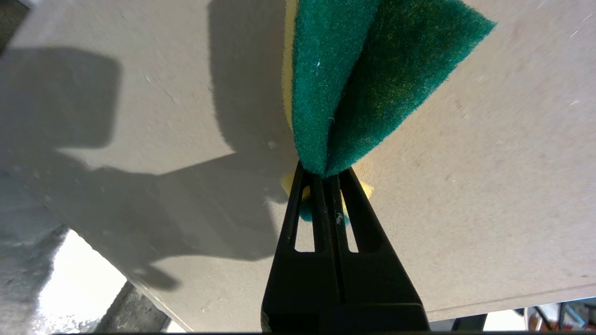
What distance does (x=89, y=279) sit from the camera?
0.451m

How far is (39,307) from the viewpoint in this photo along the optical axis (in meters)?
0.417

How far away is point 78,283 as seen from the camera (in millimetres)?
444

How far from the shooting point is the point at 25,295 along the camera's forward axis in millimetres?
412

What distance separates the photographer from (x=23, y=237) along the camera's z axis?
1.376 feet

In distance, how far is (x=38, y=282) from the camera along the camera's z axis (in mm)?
421
